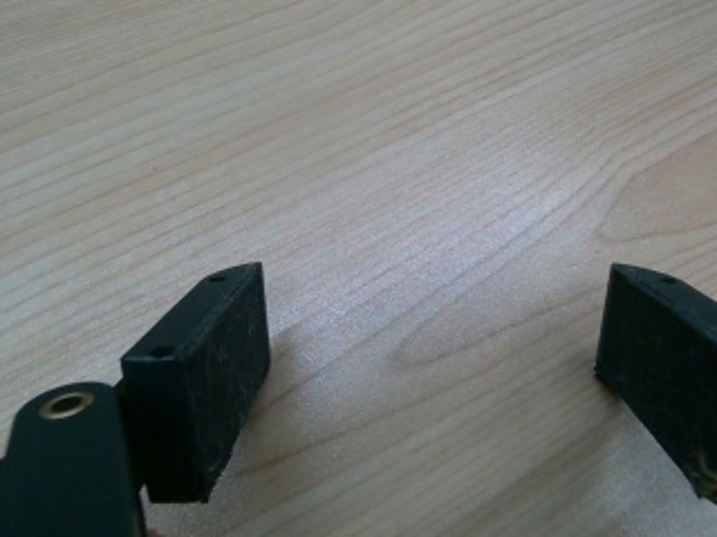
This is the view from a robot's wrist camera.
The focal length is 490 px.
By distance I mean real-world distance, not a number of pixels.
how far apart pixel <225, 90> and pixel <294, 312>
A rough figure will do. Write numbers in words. seventy-eight millimetres
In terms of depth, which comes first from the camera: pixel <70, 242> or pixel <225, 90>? pixel <70, 242>
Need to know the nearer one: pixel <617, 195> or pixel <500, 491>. pixel <500, 491>
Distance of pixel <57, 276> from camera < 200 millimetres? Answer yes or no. yes
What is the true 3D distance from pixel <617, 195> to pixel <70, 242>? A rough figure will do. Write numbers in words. one hundred forty millimetres
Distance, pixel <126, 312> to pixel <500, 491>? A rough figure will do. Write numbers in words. ninety millimetres
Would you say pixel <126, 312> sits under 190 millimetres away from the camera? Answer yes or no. yes
